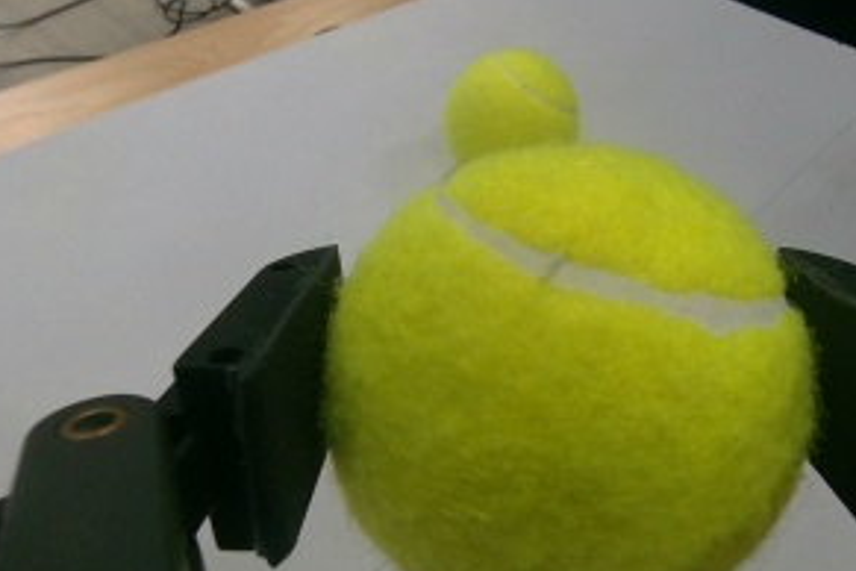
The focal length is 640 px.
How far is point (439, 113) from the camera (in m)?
0.374
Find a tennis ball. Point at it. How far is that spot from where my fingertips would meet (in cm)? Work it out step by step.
Where the fingertips would meet: at (542, 319), depth ≈ 10.8 cm
Tennis ball: at (569, 407), depth ≈ 5.7 cm
Forward = object depth - fingertip depth = 5.7 - 10.8 = -5.1 cm
Right of the fingertips ≈ 0.0 cm
Down from the fingertips ≈ 1.0 cm
Distance = √(forward² + right² + down²) = √((-5.1)² + 0.0² + 1.0²) = 5.2 cm
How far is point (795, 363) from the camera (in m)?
0.066
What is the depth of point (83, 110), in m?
0.386
